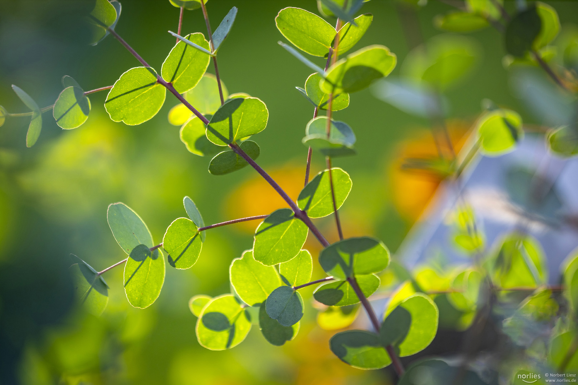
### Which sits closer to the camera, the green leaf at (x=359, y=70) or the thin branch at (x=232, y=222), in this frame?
green leaf

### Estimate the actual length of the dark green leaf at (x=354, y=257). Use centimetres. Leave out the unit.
2.5

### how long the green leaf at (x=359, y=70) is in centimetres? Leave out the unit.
2.6

